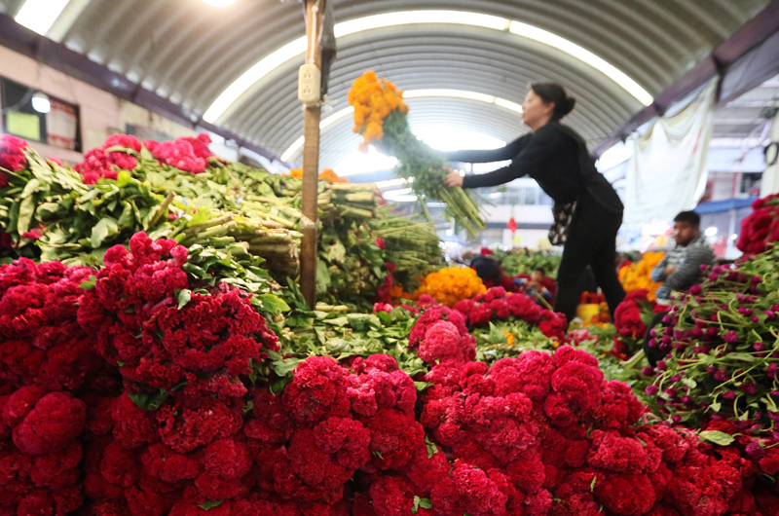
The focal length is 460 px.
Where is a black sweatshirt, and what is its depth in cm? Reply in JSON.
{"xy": [545, 166], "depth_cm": 240.3}
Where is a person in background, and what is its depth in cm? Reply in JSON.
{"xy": [565, 188], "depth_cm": 241.2}
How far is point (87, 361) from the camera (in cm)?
138.1
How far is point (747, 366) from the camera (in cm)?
143.1
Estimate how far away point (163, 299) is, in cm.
123.9
